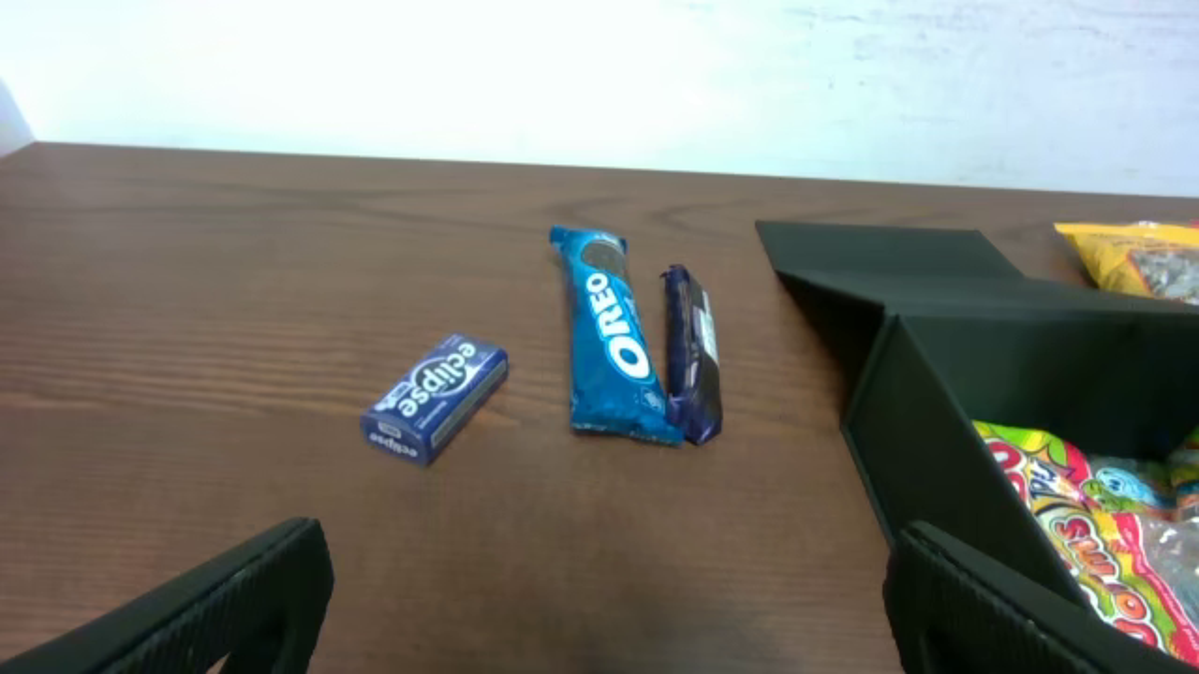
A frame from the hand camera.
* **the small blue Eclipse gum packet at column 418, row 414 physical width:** 39 mm
